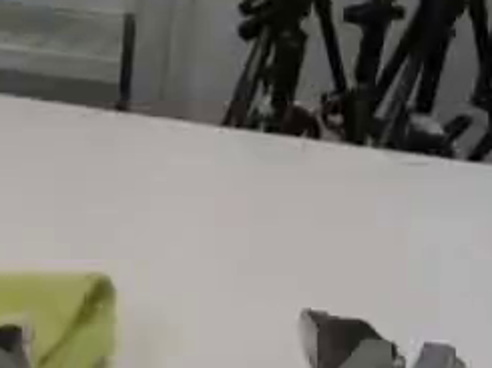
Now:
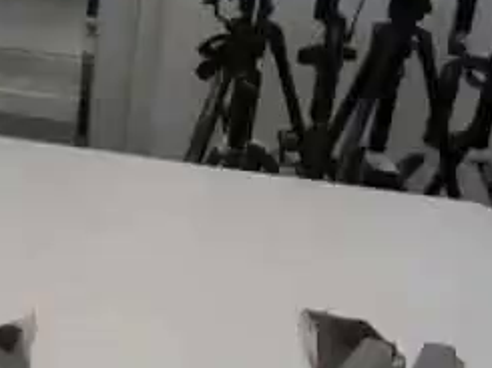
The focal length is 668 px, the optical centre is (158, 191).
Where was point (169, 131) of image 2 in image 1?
[208, 94]
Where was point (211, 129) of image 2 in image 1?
[253, 91]
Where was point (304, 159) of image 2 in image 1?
[347, 122]
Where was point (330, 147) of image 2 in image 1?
[374, 109]
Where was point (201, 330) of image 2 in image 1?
[261, 306]
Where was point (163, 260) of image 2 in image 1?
[218, 231]
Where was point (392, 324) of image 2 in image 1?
[455, 301]
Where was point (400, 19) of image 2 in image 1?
out of view
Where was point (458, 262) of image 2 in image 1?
out of view
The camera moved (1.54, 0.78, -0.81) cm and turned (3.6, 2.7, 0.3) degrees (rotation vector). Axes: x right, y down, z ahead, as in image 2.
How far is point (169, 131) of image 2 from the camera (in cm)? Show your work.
Match in image 1: (208, 94)
Lens distortion: small
Corrected for the turn = (208, 94) rotated by (-3.6, -2.7, -0.3) degrees = (176, 137)
Disparity in x = 176 - 169 = 7 px, too small to triangulate
Depth by eye ≈ 164.1 cm
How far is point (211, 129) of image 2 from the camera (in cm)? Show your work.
Match in image 1: (253, 91)
Lens distortion: small
Corrected for the turn = (253, 91) rotated by (-3.6, -2.7, -0.3) degrees = (220, 134)
Disparity in x = 220 - 211 = 9 px, too small to triangulate
Depth by eye ≈ 118.9 cm
